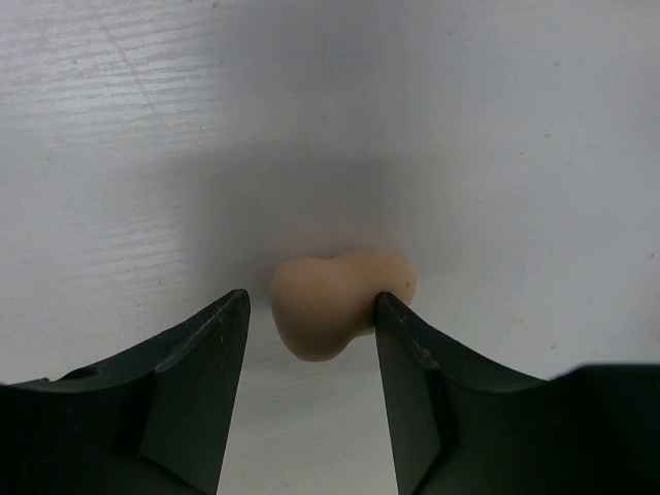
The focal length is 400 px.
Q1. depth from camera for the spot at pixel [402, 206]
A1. From where the picture was taken, the spot at pixel [402, 206] is about 155mm away.

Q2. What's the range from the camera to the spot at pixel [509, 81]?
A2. The spot at pixel [509, 81] has a depth from the camera of 142mm.

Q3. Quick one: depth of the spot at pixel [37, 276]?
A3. The photo places the spot at pixel [37, 276] at a depth of 141mm.

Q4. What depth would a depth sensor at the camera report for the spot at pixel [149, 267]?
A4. The distance between the lens and the spot at pixel [149, 267] is 147mm.

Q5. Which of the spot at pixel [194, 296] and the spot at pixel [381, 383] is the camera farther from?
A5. Of the two, the spot at pixel [194, 296] and the spot at pixel [381, 383], the farther is the spot at pixel [381, 383].

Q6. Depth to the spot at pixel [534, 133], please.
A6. The camera is separated from the spot at pixel [534, 133] by 152mm.

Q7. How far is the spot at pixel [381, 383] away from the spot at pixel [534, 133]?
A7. From the spot at pixel [381, 383] to the spot at pixel [534, 133] it is 126mm.

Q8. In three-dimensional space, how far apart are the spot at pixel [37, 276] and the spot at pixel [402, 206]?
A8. The vector from the spot at pixel [37, 276] to the spot at pixel [402, 206] has a length of 135mm.

